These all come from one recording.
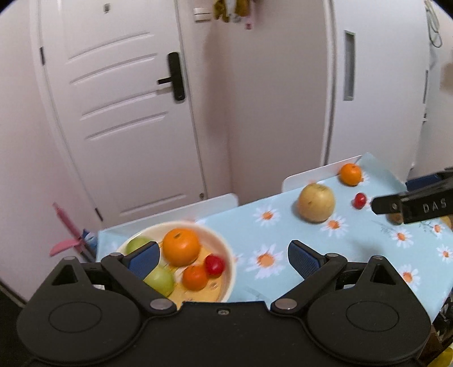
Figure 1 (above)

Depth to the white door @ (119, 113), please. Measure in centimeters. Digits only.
99.3
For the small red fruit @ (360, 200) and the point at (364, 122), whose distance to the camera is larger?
point at (364, 122)
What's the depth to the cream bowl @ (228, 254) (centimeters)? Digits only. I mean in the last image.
30.0
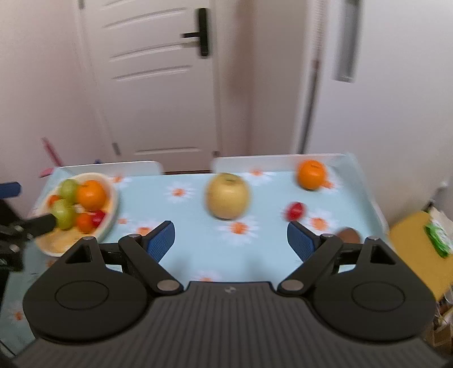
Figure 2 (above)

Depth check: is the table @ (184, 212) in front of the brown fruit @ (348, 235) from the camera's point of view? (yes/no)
no
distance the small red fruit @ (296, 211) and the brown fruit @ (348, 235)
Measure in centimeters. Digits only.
9.3
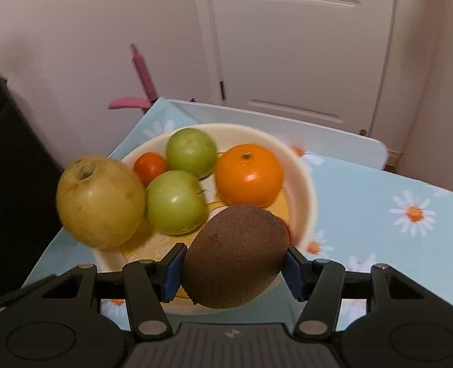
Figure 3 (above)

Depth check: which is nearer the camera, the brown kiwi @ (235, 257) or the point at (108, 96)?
brown kiwi @ (235, 257)
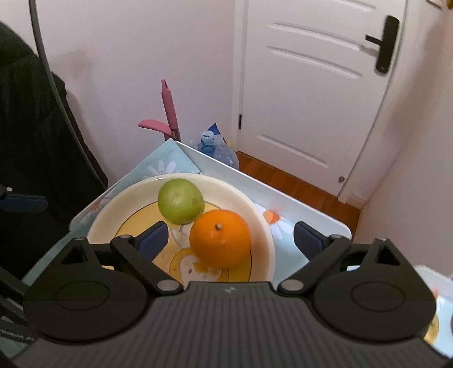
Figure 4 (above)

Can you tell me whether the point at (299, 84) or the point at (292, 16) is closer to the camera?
point at (292, 16)
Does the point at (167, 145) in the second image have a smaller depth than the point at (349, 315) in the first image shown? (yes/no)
no
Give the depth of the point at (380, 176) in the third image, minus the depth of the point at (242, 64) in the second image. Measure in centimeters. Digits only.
-81.1
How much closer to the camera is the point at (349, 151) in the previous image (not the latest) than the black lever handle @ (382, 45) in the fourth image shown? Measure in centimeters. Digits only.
31.6
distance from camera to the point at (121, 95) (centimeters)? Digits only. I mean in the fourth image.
65.5
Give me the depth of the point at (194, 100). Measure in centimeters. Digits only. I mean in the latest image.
101.2
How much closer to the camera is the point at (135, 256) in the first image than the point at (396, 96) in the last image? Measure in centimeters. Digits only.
58.6
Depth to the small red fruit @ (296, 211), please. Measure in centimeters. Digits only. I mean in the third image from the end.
31.9
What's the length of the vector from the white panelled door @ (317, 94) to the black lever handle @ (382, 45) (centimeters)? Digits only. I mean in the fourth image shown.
43.9
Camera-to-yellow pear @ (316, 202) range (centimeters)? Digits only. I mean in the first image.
34.9
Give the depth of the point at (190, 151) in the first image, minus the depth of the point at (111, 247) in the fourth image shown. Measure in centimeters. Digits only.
119.0
